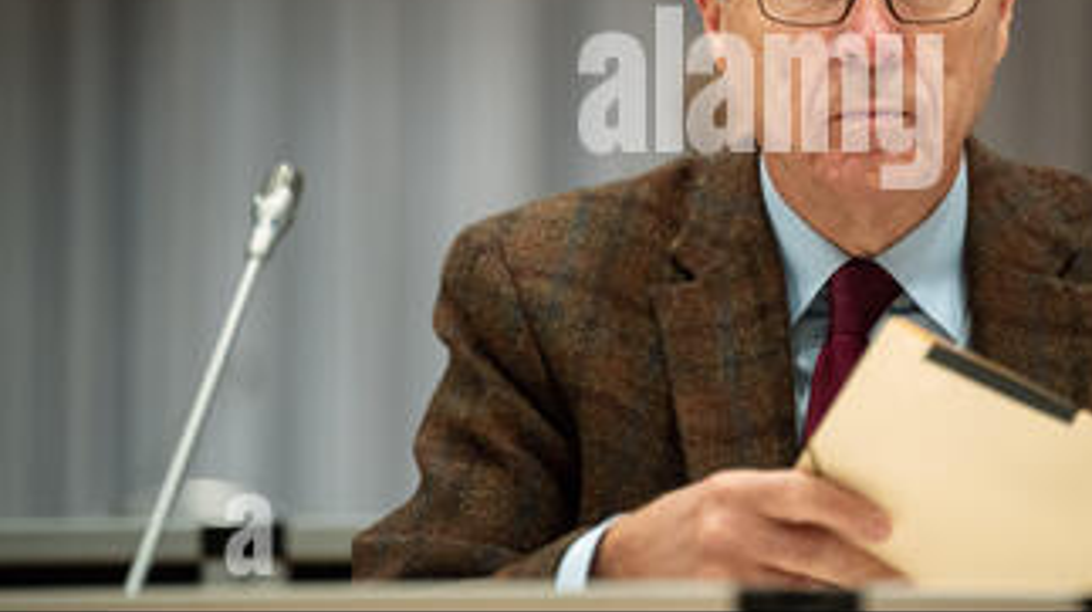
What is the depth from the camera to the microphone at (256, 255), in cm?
194.6
